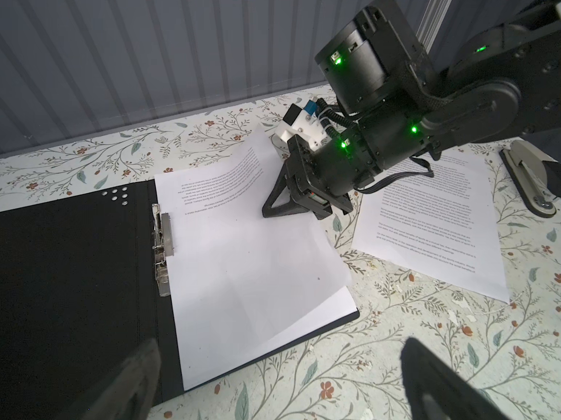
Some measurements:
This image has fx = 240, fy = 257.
In this image, is the open folder near (43,278) over 200 mm away from the camera?
Yes.
What is the direct line distance between the open folder near (43,278) and the spot at pixel (510,294)?
~612 mm.
What distance is the spot at pixel (276,305) from the camera at?
~303 mm.
What's the 3D distance the spot at pixel (371,98) to the spot at pixel (276,305)?
~235 mm.
How far from the camera would you say the spot at pixel (510,294) is?
~328 mm.
How far does the camera sit from the spot at pixel (349,208)?
~303 mm.
